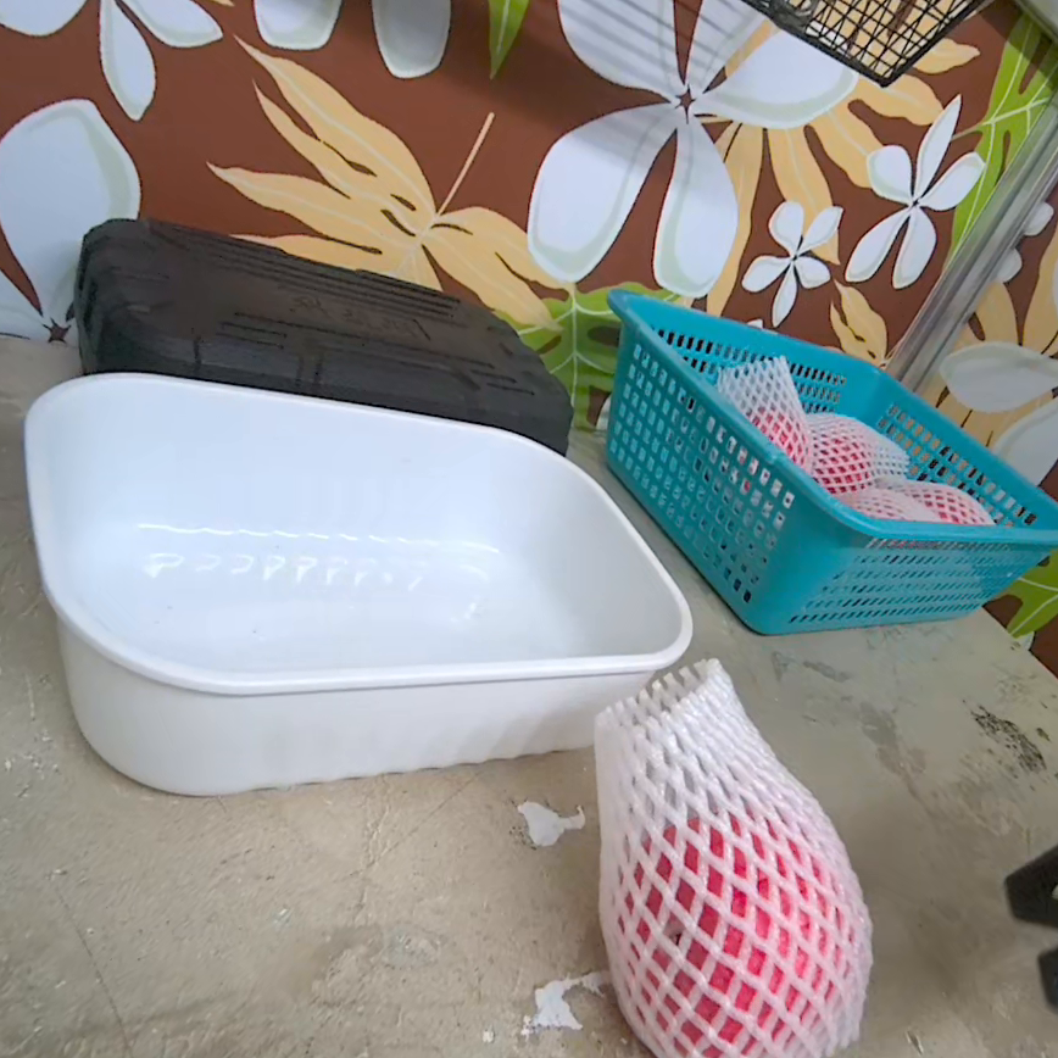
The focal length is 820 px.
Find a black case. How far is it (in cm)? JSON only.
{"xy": [211, 307], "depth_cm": 37.7}
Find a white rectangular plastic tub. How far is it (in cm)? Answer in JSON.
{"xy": [350, 591], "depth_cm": 37.7}
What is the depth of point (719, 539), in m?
0.512
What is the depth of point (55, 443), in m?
0.280
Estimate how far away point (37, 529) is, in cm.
23.7
